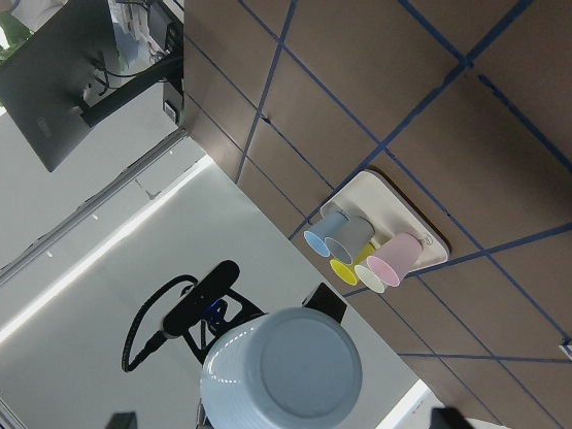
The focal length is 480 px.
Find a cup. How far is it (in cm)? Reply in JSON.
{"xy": [398, 255], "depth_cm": 89.3}
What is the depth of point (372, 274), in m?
0.96
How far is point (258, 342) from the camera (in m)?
0.26
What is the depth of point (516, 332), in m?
0.86
